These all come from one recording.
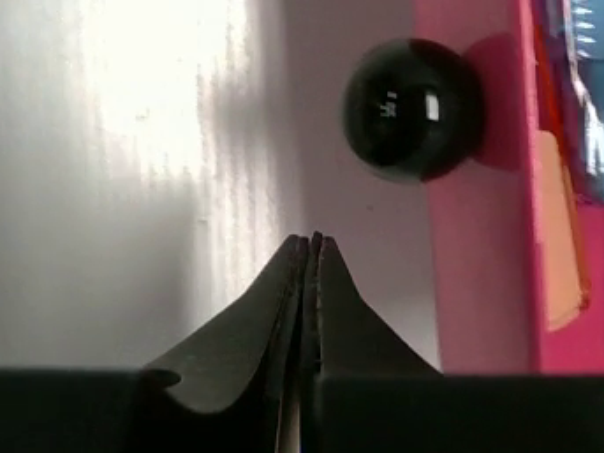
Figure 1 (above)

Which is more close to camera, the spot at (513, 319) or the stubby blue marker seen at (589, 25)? spot at (513, 319)
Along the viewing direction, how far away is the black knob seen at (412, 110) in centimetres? 13.2
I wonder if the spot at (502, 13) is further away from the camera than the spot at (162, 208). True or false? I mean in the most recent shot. false
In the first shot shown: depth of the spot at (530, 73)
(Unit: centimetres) 12.0
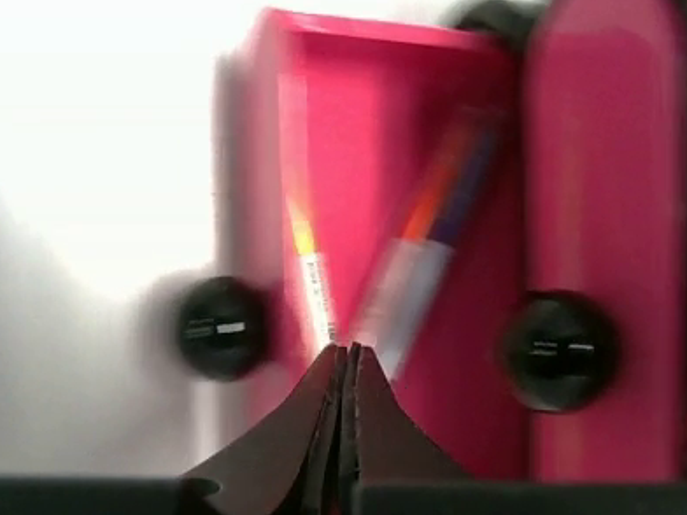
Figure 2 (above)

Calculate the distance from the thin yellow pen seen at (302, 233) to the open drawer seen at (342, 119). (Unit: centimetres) 6.0
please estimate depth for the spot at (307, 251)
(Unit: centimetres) 18.2
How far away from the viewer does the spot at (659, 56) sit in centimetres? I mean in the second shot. 14.5
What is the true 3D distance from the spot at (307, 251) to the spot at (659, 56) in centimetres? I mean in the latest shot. 9.5
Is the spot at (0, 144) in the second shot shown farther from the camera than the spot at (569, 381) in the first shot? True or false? true
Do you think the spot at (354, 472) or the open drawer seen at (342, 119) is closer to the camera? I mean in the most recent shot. spot at (354, 472)
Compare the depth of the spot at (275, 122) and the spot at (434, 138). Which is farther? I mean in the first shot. spot at (275, 122)
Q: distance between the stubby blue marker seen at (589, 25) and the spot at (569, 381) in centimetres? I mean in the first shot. 14.4
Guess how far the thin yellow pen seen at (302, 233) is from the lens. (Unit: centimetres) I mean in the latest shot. 18.3
